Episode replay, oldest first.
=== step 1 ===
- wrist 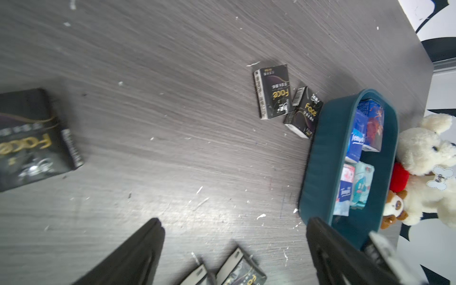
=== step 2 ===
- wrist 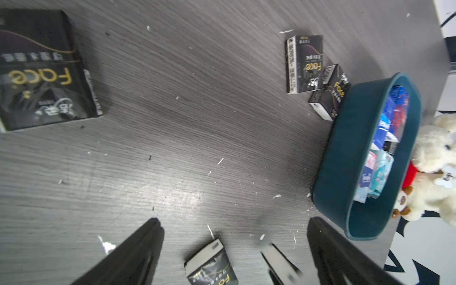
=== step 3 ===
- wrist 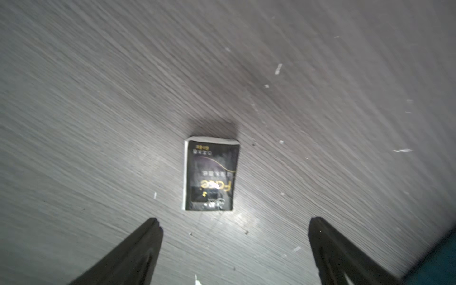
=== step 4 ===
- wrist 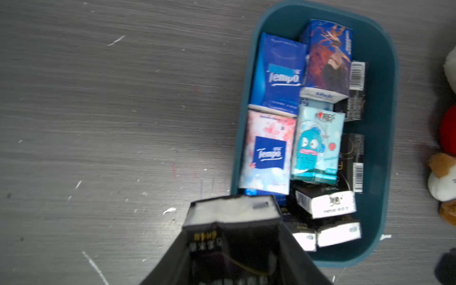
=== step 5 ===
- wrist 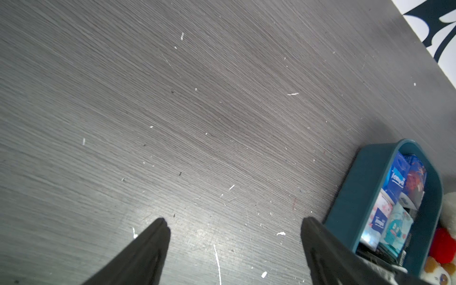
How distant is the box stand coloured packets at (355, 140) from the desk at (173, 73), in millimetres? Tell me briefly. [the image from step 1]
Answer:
Best guess: 268 millimetres.
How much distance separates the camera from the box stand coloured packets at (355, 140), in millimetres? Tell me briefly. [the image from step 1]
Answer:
Roughly 240 millimetres from the viewpoint.
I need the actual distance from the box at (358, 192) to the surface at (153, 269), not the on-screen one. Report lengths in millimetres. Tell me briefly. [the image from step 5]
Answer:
approx 299 millimetres
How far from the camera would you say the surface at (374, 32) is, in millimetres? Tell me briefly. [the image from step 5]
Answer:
Roughly 342 millimetres from the viewpoint.
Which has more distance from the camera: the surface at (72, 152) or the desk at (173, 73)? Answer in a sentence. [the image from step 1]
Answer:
It would be the desk at (173, 73).
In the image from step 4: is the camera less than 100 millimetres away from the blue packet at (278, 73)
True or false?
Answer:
false
